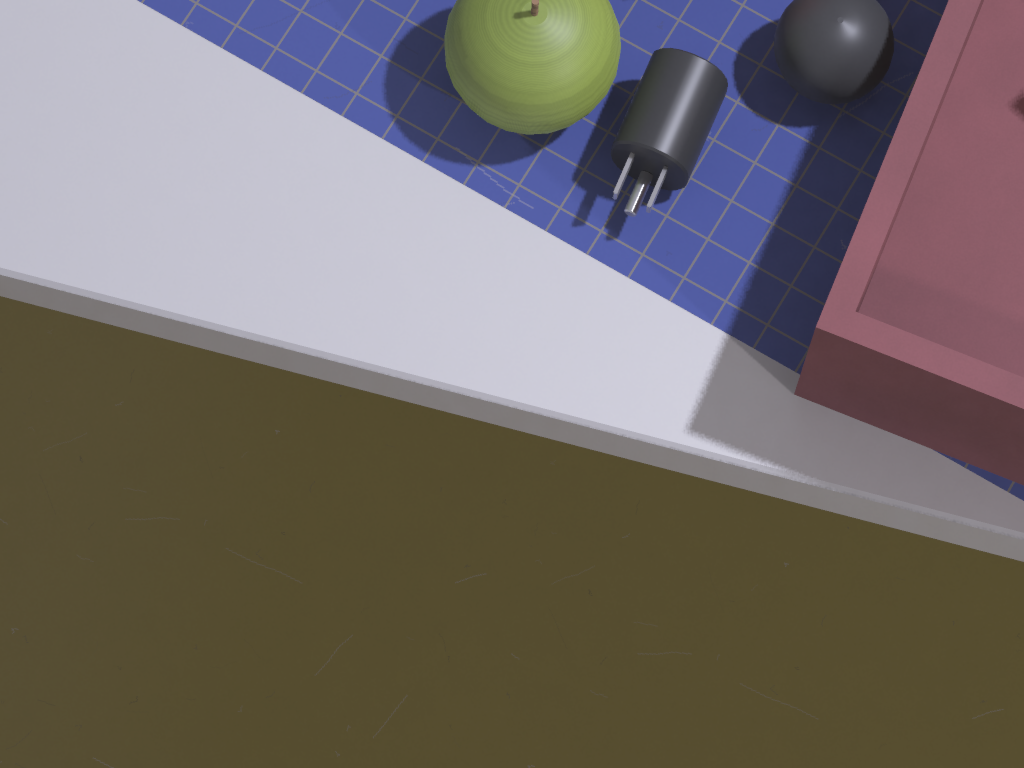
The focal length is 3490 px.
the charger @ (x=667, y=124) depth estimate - 1.22 metres
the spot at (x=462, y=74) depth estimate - 1.22 metres
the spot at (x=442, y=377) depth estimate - 1.23 metres
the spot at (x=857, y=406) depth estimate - 1.21 metres
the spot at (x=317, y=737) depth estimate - 1.83 metres
